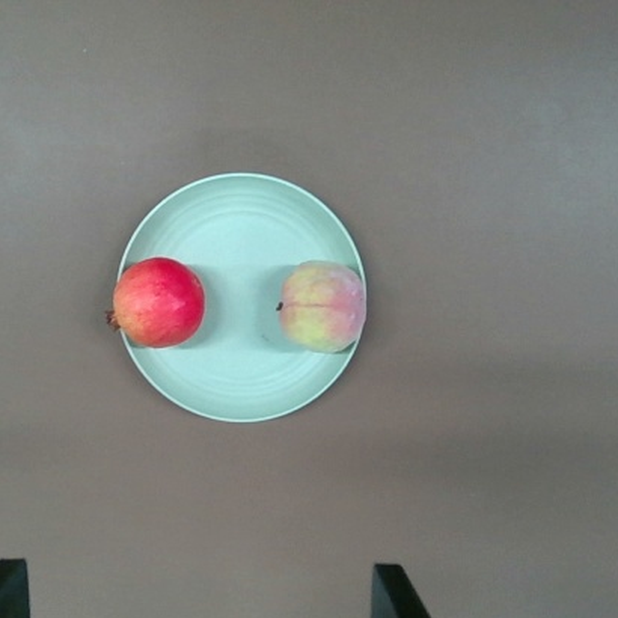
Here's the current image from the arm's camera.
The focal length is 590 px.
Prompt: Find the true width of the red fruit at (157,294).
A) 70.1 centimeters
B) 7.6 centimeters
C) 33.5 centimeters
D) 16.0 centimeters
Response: B

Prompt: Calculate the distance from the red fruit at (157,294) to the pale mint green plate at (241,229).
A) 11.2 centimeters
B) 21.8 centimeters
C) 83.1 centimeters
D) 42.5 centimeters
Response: A

